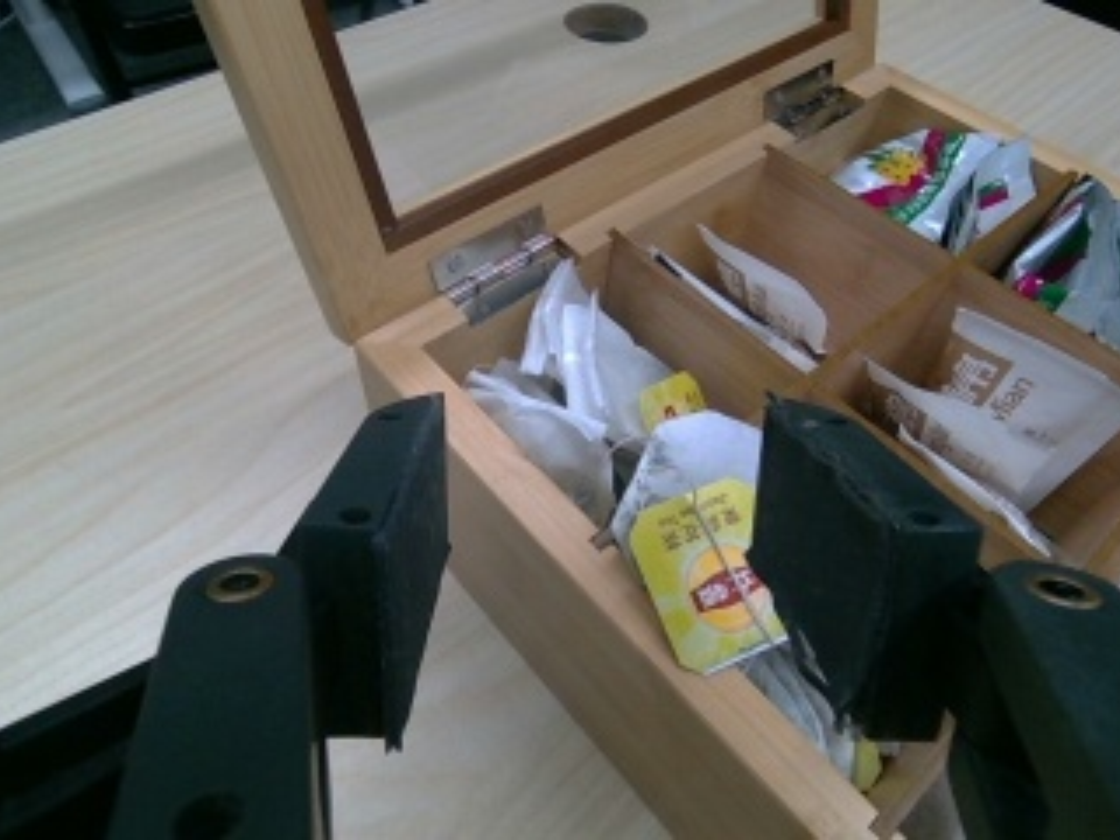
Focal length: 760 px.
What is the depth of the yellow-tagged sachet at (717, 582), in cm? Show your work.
Physical size ≈ 3.2 cm
Opposite edges: (683, 497), (745, 653)
Size in the image = sqrt((745 - 683)^2 + (653 - 497)^2) = 168 px
Distance from the camera = focal length * physical size / size in the image = 760 * 3.2 / 168 = 14.5 cm
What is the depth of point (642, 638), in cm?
14.7
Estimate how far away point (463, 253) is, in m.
0.203
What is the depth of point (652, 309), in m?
0.218
